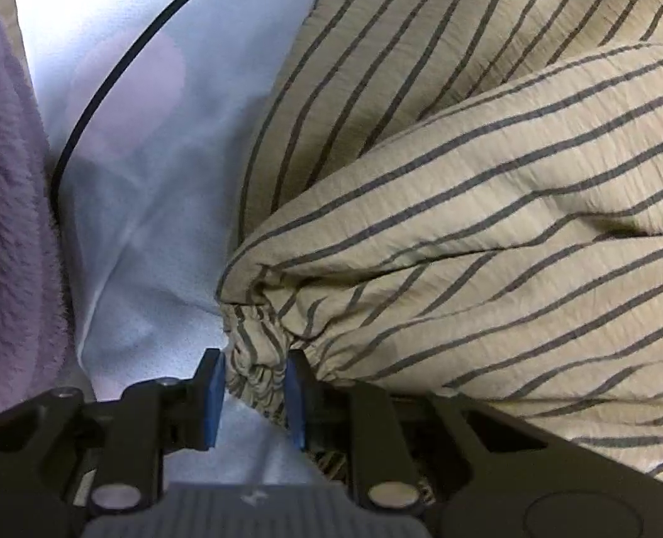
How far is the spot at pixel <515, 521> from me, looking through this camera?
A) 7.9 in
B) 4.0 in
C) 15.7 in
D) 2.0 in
D)
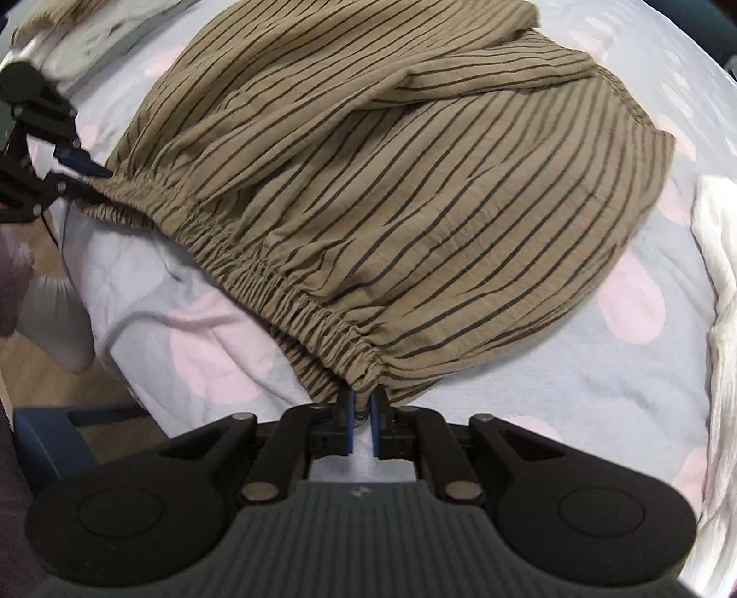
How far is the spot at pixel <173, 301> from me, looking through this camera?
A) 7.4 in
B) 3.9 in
A)
